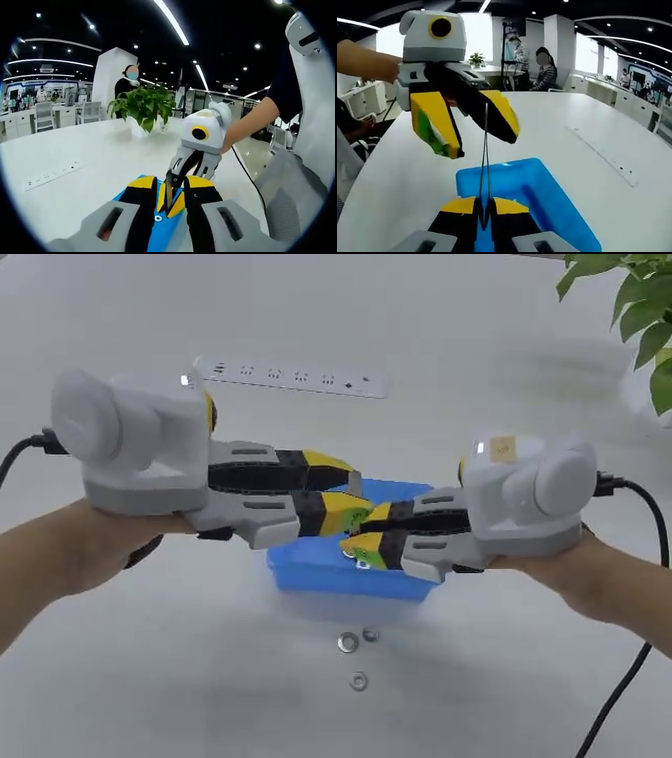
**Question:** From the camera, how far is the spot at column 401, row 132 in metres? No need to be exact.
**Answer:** 0.35 m

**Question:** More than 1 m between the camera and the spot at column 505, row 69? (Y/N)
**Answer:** Y

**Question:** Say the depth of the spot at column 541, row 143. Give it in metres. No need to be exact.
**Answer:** 0.35 m

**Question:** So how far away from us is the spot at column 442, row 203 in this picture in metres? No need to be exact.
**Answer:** 0.18 m

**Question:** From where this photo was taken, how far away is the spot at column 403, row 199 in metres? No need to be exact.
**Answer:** 0.17 m

